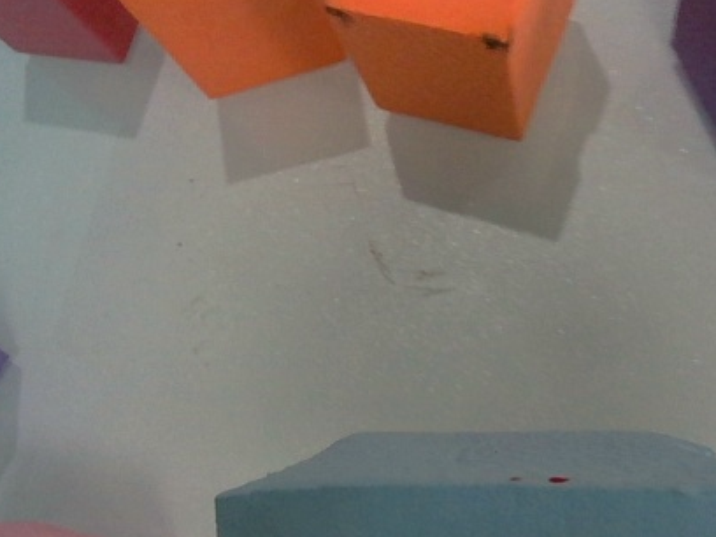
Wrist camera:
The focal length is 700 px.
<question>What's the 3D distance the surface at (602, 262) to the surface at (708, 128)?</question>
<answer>About 6.1 centimetres</answer>
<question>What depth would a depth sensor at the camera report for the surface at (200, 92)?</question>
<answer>About 31.0 centimetres</answer>
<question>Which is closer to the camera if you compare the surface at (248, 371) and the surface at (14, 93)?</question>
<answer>The surface at (248, 371)</answer>
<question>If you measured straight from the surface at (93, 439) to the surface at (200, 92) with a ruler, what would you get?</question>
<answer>About 14.9 centimetres</answer>
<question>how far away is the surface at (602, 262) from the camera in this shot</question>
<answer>About 23.6 centimetres</answer>
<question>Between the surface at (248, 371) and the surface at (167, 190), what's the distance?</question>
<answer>About 8.7 centimetres</answer>
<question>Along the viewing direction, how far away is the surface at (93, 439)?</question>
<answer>About 27.2 centimetres</answer>
